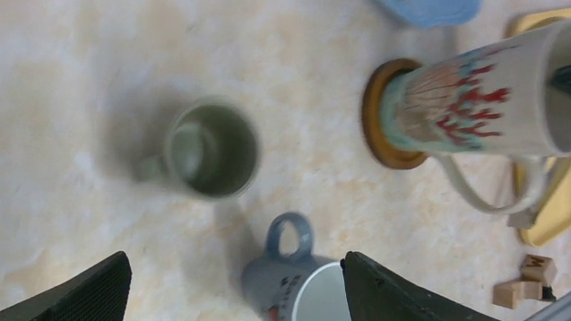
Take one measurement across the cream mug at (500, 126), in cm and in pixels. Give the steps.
True size ≈ 12.6 cm
Edges: (475, 49), (528, 206)
Size in pixels = √((528 − 475)² + (206 − 49)²) = 166 px
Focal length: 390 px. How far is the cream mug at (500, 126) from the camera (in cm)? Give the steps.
Depth = focal length × true size / size in pixels = 390 × 12.6 / 166 = 29.6 cm
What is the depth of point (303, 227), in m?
0.27
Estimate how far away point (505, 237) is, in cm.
51.9
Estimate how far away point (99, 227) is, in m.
0.26
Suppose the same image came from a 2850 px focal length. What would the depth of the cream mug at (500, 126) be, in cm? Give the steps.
Depth = focal length × true size / size in pixels = 2850 × 12.6 / 166 = 216.3 cm
